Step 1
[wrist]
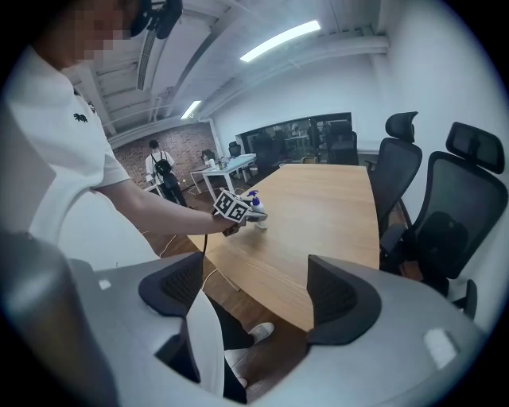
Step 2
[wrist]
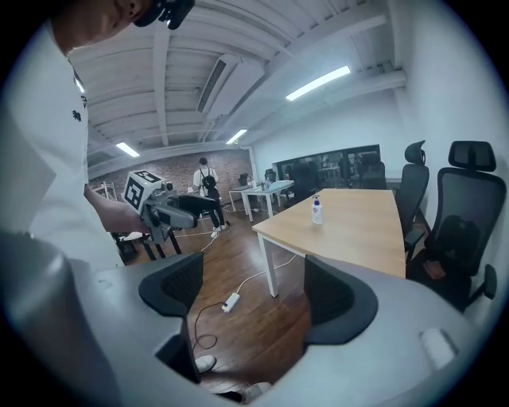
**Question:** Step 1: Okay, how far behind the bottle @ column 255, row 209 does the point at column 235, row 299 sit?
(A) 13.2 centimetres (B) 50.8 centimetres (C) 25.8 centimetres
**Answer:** C

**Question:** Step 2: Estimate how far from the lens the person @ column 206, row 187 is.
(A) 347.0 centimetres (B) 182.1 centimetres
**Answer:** B

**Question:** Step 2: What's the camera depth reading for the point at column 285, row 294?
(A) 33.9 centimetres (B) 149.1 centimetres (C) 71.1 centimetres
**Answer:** C

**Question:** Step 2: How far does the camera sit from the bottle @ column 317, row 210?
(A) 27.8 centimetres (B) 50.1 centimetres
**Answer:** B

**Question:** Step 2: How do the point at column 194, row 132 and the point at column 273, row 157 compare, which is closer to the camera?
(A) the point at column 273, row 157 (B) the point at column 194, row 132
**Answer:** B

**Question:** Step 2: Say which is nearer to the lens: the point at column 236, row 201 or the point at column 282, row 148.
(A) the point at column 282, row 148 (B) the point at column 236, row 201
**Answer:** A

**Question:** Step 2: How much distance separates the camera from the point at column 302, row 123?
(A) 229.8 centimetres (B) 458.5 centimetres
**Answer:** A

